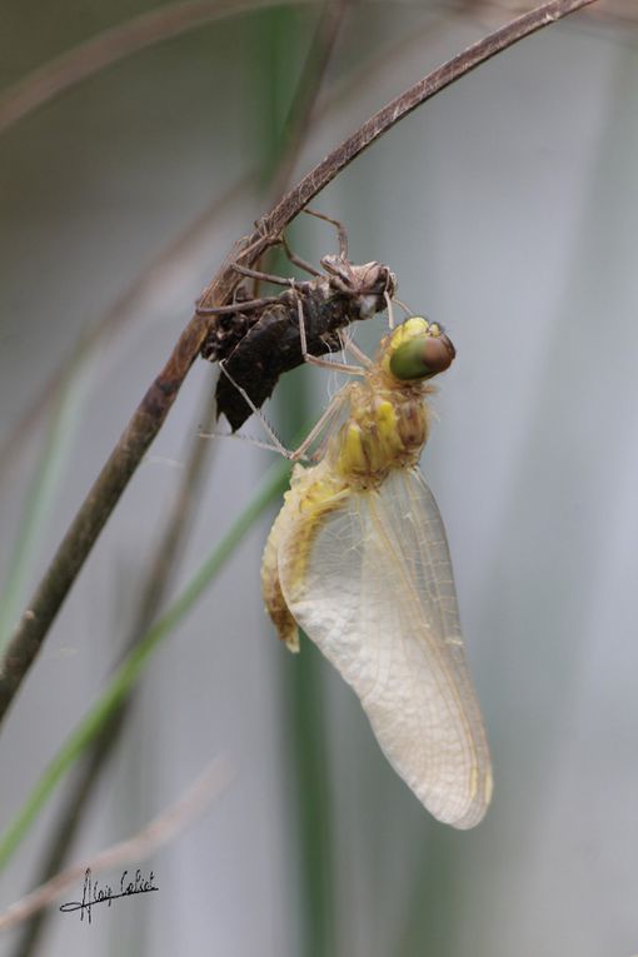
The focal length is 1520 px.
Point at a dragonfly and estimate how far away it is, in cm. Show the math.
Pixel: (385, 574)
Edge pixels: (352, 342), (438, 818)
Apparent size = sqrt((438 - 352)^2 + (818 - 342)^2) = 484 px
Real size: about 3.6 cm
Depth = focal length * real size / apparent size = 1520 * 3.6 / 484 = 11.3 cm
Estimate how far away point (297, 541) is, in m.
0.114
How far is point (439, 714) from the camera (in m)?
0.109
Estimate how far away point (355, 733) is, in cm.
12.7
